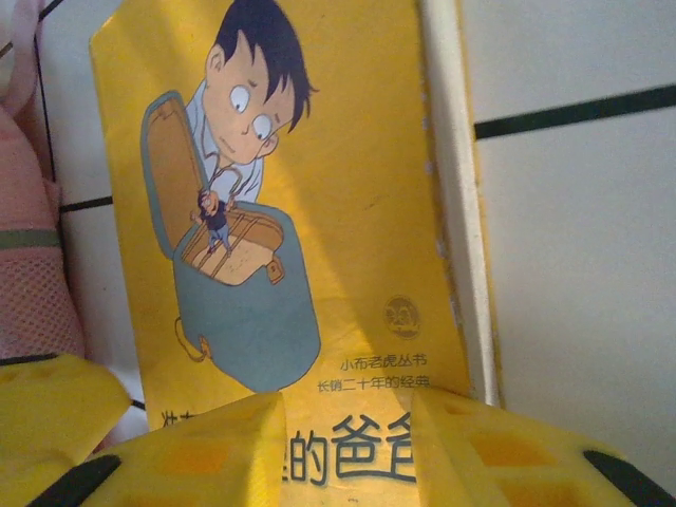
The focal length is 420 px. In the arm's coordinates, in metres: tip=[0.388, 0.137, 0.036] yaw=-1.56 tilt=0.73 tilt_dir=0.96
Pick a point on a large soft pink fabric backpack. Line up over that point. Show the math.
Large soft pink fabric backpack: at (38, 319)
Going straight down, the gripper lands at: (362, 402)
Offset right in the image ≈ -0.181 m
Offset up in the image ≈ 0.001 m
Image right, in the arm's axes = (cos(yaw), sin(yaw)) = (cos(-1.56), sin(-1.56)) = (0.011, -1.000)
Image up, in the arm's axes = (-sin(yaw), cos(yaw)) = (1.000, 0.011)
Move = offset right * image right + offset up * image up = -0.181 * (0.011, -1.000) + 0.001 * (1.000, 0.011) = (-0.001, 0.181) m
Goal = tip + move = (0.388, 0.137) + (-0.001, 0.181) = (0.387, 0.318) m
Distance to move = sqrt((-0.001)^2 + 0.181^2) = 0.181 m
Lined up before the move (within 0.02 m)? 0.181 >= 0.02, so no
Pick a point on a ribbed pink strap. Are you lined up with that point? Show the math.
Ribbed pink strap: at (19, 95)
Going straight down, the gripper lands at: (362, 402)
Offset right in the image ≈ -0.239 m
Offset up in the image ≈ 0.123 m
Image right, in the arm's axes = (cos(yaw), sin(yaw)) = (cos(-1.56), sin(-1.56)) = (0.011, -1.000)
Image up, in the arm's axes = (-sin(yaw), cos(yaw)) = (1.000, 0.011)
Move = offset right * image right + offset up * image up = -0.239 * (0.011, -1.000) + 0.123 * (1.000, 0.011) = (0.120, 0.240) m
Goal = tip + move = (0.388, 0.137) + (0.120, 0.240) = (0.508, 0.377) m
Distance to move = sqrt(0.120^2 + 0.240^2) = 0.268 m
Lined up (within 0.02 m)? 0.268 >= 0.02, so no
